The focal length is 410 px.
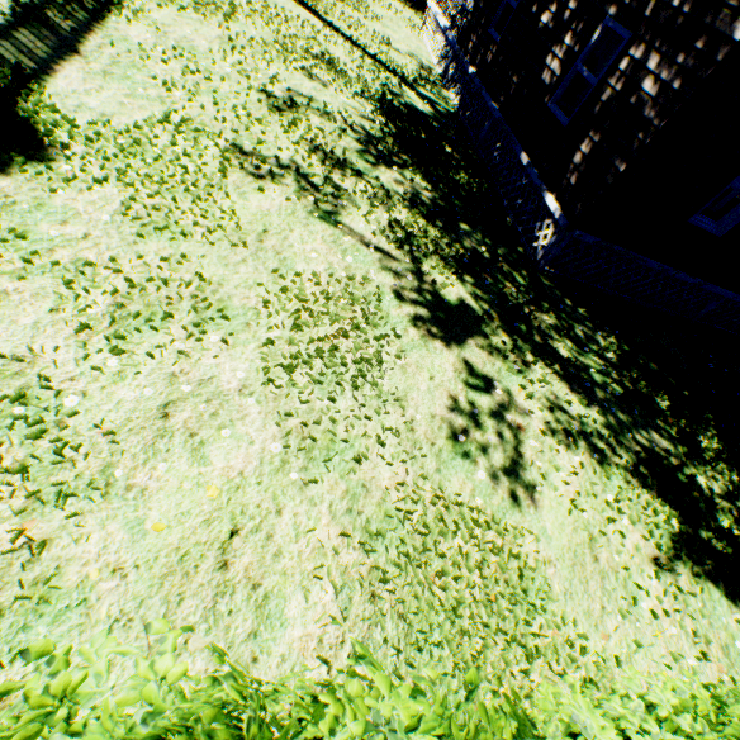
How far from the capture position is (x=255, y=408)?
4.00 m

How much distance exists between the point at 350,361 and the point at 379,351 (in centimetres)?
44

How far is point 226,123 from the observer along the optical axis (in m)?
6.79

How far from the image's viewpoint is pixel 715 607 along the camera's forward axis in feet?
15.8

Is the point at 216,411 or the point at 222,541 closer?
the point at 222,541

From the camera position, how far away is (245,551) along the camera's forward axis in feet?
10.6

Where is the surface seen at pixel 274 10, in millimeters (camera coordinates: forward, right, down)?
(11271, -2610, -9834)

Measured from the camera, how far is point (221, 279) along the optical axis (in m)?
4.81

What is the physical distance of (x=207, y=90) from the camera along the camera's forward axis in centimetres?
726

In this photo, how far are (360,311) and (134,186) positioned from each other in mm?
3172

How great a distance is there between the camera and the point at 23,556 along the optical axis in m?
2.71

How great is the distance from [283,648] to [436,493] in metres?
1.94

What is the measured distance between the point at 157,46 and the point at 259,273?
560 cm

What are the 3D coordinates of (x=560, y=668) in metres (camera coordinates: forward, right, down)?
(3.65, 1.75, 2.73)

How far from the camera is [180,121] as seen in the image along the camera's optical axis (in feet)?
20.8

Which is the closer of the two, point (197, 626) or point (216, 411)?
point (197, 626)

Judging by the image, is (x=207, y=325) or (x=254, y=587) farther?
(x=207, y=325)

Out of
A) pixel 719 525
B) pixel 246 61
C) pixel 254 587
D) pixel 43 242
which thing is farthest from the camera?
pixel 246 61

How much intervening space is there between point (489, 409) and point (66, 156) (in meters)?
6.04

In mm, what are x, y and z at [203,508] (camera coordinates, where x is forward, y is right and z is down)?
(3296, -1343, 1123)

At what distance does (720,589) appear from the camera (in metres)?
5.02

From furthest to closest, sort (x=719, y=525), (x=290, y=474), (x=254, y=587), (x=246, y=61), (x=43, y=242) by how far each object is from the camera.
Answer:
1. (x=246, y=61)
2. (x=719, y=525)
3. (x=43, y=242)
4. (x=290, y=474)
5. (x=254, y=587)

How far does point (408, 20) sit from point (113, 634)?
22766 millimetres
